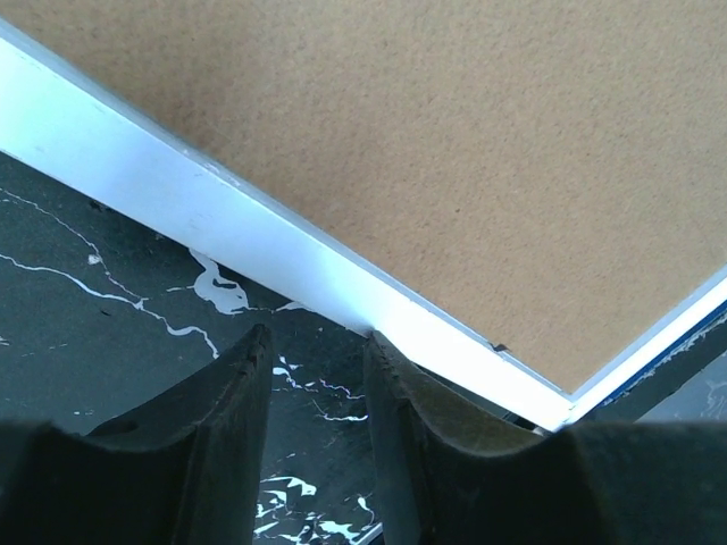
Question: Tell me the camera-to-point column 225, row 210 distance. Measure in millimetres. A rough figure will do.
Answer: 109 mm.

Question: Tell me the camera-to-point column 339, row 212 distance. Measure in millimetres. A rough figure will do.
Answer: 127 mm.

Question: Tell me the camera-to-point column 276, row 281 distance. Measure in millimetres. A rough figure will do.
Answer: 128 mm.

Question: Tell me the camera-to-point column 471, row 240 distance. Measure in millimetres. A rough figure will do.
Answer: 151 mm.

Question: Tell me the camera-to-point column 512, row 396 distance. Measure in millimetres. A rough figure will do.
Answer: 205 mm.

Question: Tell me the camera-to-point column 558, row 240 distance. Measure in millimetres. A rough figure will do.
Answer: 166 mm.

